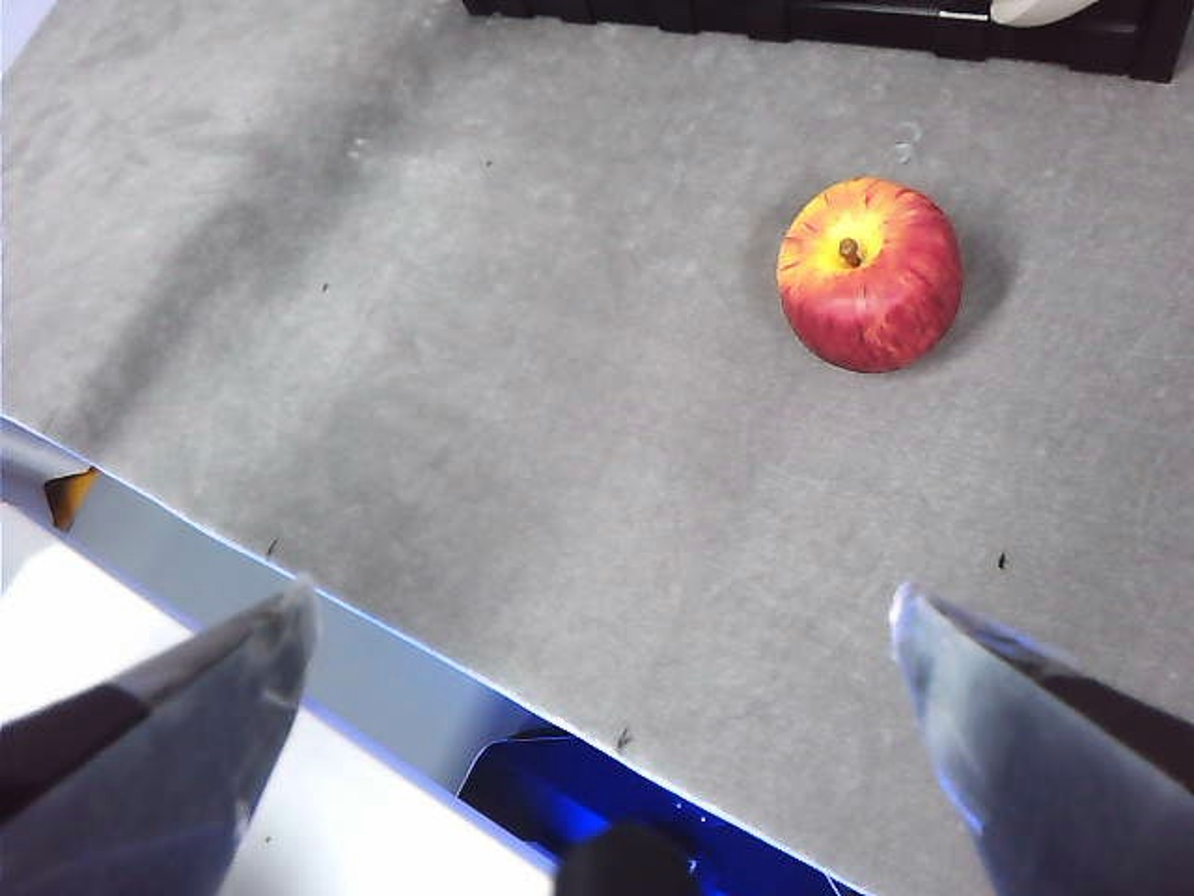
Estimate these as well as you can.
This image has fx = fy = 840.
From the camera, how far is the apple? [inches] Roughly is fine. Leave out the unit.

12

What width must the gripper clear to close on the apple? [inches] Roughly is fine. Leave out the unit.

3

